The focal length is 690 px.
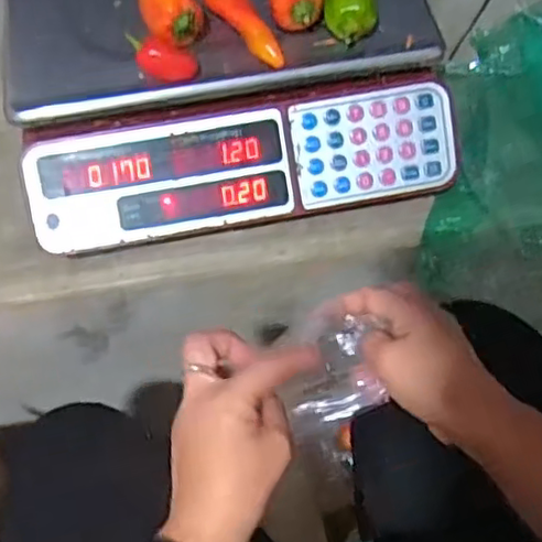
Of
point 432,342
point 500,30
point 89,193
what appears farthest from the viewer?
point 500,30

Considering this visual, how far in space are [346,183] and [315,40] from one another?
11.7cm

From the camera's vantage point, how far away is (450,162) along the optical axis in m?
0.571

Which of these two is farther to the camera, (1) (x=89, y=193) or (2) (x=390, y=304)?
(1) (x=89, y=193)

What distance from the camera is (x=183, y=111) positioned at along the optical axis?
548 millimetres

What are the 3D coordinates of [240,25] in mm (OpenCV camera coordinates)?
(-23, -187, 528)

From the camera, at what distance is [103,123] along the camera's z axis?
21.47 inches

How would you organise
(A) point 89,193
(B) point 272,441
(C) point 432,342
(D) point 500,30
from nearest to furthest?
(B) point 272,441, (C) point 432,342, (A) point 89,193, (D) point 500,30

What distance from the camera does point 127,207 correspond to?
550mm

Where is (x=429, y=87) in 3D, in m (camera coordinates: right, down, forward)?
(0.127, -0.147, 0.561)

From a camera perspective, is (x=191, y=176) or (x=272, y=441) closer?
(x=272, y=441)

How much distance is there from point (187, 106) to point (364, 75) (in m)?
0.142

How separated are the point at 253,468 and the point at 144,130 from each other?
0.288 m

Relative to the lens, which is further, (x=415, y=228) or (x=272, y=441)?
(x=415, y=228)

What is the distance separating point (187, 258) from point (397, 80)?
223 mm

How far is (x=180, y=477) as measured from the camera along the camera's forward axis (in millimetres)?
401

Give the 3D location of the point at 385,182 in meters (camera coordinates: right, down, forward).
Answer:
(0.093, -0.072, 0.567)

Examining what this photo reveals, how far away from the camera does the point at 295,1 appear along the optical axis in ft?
1.737

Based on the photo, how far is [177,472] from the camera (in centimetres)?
40.5

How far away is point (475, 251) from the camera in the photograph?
565 millimetres

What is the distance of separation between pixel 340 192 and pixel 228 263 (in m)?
0.110

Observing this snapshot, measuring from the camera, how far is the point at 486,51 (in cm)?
69.3

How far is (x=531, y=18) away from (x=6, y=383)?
0.631 m
